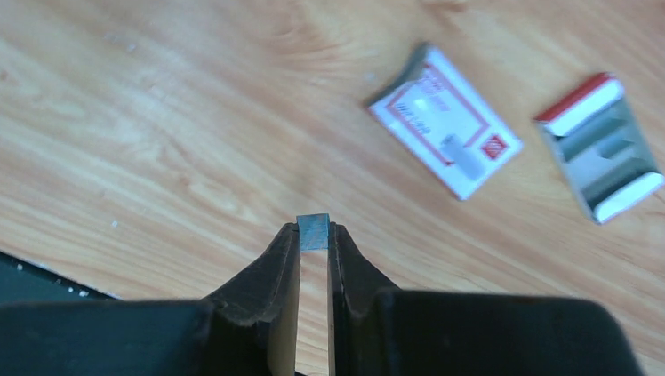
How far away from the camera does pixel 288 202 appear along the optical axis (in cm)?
19.0

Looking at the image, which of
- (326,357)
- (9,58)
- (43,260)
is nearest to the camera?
(9,58)

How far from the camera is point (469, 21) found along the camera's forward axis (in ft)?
0.58

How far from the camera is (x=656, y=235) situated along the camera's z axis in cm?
22.7

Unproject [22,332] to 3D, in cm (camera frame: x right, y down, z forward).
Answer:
(-2.7, 1.2, 3.1)

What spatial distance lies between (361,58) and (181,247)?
0.13 metres

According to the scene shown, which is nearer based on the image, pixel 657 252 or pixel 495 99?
pixel 495 99

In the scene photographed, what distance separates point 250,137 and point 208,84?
0.03 m

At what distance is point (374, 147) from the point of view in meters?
0.19

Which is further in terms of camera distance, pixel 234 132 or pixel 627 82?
pixel 627 82

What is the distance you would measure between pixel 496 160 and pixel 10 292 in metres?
0.25

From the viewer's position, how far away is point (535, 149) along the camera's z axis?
0.20 meters

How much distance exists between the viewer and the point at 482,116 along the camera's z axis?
18.0 cm

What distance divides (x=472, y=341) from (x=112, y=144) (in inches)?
7.15

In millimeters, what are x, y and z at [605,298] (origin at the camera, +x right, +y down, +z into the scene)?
(164, 66, 236)

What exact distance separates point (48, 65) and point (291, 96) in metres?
0.11

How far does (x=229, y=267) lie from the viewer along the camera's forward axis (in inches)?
7.69

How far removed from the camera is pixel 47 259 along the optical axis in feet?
0.59

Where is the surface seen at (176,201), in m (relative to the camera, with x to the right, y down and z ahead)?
(-0.076, 0.006, 0.182)

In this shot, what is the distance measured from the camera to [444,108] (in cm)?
17.6

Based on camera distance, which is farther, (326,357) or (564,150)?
(326,357)

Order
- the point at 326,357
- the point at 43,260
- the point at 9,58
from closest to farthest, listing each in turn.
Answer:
the point at 9,58 < the point at 43,260 < the point at 326,357

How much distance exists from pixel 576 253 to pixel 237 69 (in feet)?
0.69
